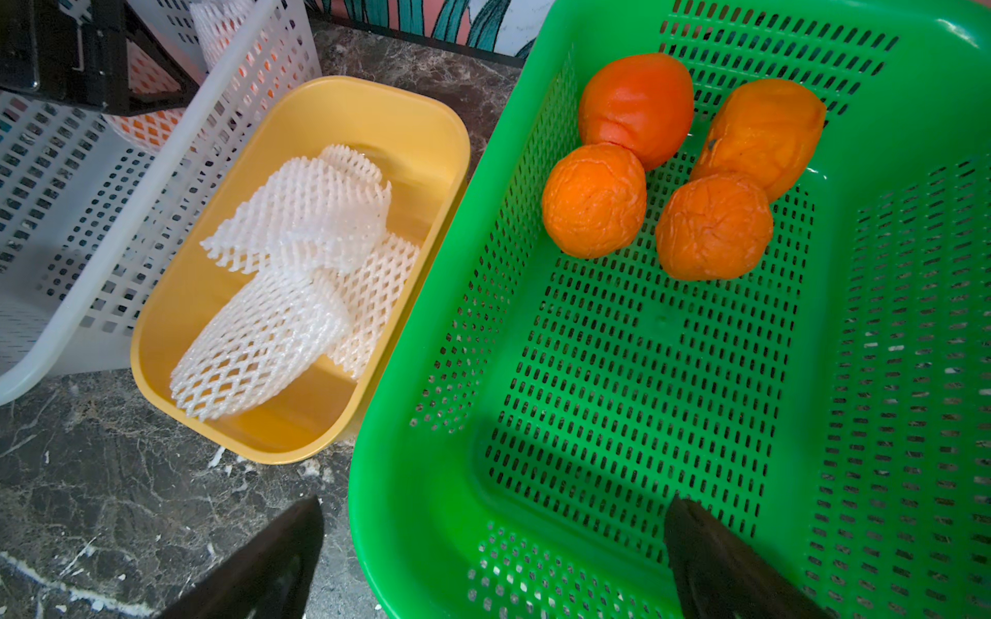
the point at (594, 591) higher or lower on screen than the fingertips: Lower
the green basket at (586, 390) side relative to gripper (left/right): Right
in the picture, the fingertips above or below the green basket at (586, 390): Below
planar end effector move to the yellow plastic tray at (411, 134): Left by 6.4 centimeters, up by 8.7 centimeters
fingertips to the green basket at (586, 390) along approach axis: 13.2 centimeters
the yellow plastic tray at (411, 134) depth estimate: 26.7 centimeters
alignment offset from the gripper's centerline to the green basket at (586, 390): Right by 6.4 centimeters, down by 6.1 centimeters
